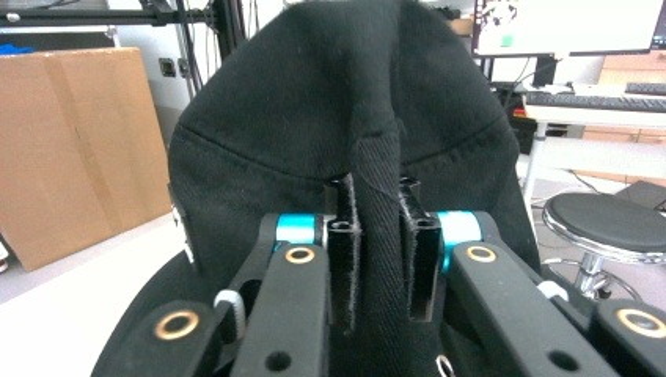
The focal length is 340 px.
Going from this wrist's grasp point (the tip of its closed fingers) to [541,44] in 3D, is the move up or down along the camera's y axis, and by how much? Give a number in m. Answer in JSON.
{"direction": "up", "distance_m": 0.598}

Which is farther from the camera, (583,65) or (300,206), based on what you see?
(583,65)

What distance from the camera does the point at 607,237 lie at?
885 millimetres

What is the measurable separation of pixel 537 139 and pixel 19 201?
2.367 metres

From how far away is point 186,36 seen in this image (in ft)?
3.889

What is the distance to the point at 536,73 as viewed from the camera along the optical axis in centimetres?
153.4

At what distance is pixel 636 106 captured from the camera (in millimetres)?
1145

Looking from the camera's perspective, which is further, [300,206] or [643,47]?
[643,47]

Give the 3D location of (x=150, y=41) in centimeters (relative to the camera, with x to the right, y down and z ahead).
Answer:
(-107.9, -86.4, 200.2)

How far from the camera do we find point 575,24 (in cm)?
132.3

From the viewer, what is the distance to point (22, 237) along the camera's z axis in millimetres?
1584

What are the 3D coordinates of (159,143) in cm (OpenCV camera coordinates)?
(-99.9, -25.5, 196.0)

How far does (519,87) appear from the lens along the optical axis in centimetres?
149.5

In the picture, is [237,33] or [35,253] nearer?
[237,33]

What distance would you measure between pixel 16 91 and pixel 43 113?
0.386 feet

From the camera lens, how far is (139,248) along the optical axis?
1.874 ft

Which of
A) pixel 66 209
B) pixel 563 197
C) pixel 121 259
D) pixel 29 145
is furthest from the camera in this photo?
pixel 66 209

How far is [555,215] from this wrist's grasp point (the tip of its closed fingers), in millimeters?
1099

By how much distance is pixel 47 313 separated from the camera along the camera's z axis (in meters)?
0.441

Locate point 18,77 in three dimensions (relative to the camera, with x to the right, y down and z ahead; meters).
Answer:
(-1.309, -0.458, 1.412)

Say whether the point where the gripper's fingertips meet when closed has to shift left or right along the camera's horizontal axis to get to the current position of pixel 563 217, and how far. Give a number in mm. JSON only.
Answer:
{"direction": "right", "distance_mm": 658}

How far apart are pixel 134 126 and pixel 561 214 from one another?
1960mm

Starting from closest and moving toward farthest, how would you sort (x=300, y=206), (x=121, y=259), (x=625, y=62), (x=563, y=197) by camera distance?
(x=300, y=206)
(x=121, y=259)
(x=563, y=197)
(x=625, y=62)

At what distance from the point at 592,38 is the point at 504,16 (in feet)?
1.103

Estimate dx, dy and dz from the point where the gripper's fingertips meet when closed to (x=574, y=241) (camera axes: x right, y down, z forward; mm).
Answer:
(654, 140, 819)

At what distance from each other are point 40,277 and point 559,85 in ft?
8.326

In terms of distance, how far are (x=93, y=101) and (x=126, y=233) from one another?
2.466 feet
